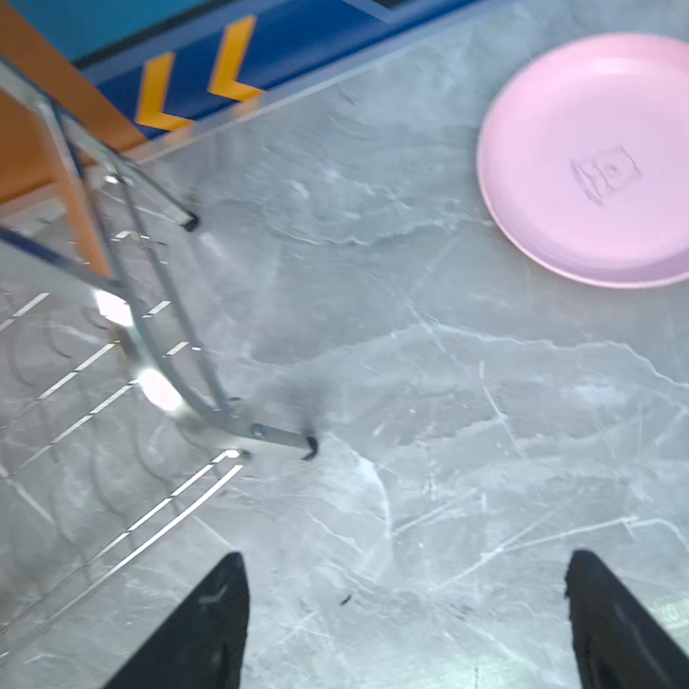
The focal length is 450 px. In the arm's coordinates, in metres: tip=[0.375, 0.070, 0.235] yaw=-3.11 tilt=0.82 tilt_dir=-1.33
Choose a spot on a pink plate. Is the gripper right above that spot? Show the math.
Pink plate: pixel (626, 148)
Going straight down, the gripper lands at: (476, 511)
Offset right in the picture ≈ 0.129 m
Offset up in the picture ≈ 0.246 m
Picture right, in the arm's axes = (cos(yaw), sin(yaw)) = (cos(-3.11), sin(-3.11)) = (-1.000, -0.032)
Picture up, in the arm's axes = (-sin(yaw), cos(yaw)) = (0.032, -1.000)
Move = offset right × picture right + offset up × picture up = 0.129 × (-1.000, -0.032) + 0.246 × (0.032, -1.000) = (-0.121, -0.250) m
New position = tip + move = (0.375, 0.070) + (-0.121, -0.250) = (0.254, -0.180) m
Distance to move = √((-0.121)² + (-0.250)²) = 0.278 m
Lined up (within 0.02 m)? 0.278 ≥ 0.02, so no
